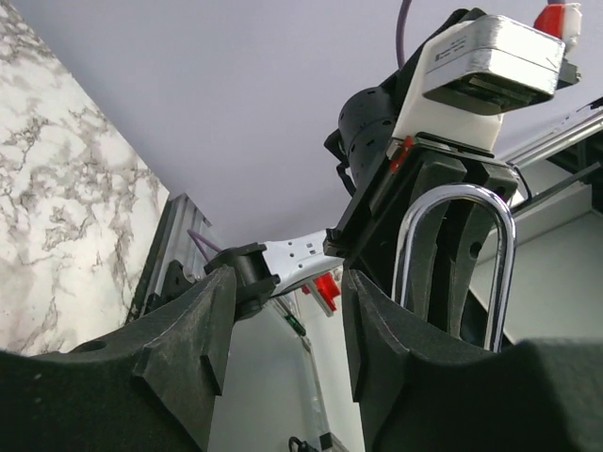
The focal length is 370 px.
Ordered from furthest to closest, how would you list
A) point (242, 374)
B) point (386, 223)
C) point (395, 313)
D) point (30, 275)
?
point (242, 374) → point (30, 275) → point (386, 223) → point (395, 313)

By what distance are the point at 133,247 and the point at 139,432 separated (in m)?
0.479

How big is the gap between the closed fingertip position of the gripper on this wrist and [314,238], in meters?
0.363

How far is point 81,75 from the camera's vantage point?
59.8 centimetres

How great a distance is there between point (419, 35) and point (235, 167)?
41.6cm

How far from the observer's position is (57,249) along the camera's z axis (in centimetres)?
37.7

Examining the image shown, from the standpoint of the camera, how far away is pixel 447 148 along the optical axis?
187 millimetres

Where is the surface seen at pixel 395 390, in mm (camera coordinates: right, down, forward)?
(17, 29, 68)

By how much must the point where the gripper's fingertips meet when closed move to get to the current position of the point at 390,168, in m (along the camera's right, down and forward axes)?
(0.052, -0.052, 0.047)

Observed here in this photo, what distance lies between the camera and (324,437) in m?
0.769

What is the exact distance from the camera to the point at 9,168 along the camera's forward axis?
1.211 ft

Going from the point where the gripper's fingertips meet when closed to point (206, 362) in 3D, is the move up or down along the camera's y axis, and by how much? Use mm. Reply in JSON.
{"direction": "down", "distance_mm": 19}

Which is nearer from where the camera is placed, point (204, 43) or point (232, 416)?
point (232, 416)

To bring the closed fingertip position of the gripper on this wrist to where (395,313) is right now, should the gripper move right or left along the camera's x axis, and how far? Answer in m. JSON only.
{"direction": "right", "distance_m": 0.030}

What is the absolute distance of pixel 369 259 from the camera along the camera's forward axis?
8.68 inches

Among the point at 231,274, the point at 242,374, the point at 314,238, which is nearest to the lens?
the point at 231,274

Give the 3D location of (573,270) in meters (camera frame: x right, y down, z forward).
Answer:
(2.038, 0.305, 2.770)

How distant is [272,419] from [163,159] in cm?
51.1

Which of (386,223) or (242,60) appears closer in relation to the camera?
(386,223)

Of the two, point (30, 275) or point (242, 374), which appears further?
point (242, 374)

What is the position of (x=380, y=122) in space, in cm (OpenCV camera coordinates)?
(5.2, -7.4, 25.3)

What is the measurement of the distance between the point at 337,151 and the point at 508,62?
189 millimetres

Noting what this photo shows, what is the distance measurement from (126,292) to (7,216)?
0.151 meters

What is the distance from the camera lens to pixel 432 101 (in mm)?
178

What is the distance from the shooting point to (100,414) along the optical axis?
0.058m

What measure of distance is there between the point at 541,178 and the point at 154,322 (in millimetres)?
3479

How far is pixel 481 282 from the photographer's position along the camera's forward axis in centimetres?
303.0
